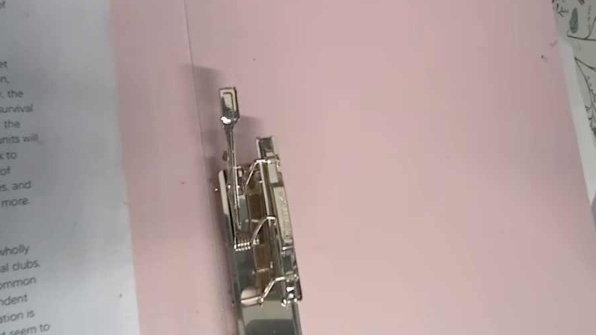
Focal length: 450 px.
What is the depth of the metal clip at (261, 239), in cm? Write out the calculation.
Actual size: about 2.9 cm
Edge pixels: (228, 244), (292, 235)
Size in pixels = sqrt((292 - 228)^2 + (244 - 235)^2) = 65 px
Distance = focal length * actual size / size in pixels = 450 * 2.9 / 65 = 20.1 cm
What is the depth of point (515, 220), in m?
0.261
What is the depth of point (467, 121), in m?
0.262
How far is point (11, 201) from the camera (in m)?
0.167
